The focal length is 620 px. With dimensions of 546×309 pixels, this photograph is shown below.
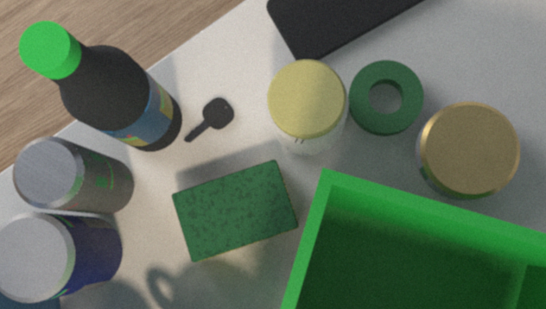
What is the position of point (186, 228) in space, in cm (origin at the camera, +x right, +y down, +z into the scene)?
(-7.5, 6.4, 53.7)

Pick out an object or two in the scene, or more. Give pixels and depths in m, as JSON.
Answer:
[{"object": "sponge", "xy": [234, 211], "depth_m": 0.536}, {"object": "can", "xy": [71, 178], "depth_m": 0.444}]

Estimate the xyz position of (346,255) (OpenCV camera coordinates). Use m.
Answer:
(0.065, 0.091, 0.552)

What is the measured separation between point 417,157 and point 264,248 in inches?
6.27

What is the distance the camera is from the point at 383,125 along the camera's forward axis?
21.61 inches

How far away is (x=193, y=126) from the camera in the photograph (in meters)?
0.580

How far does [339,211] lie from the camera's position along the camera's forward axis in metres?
0.558

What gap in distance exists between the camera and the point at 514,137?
524mm

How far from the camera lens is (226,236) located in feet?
1.750

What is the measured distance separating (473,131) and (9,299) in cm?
40.0

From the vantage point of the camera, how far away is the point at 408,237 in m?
0.550

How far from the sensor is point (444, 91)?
0.568m

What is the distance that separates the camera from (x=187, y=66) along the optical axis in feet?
1.929

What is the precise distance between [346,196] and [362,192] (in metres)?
0.054
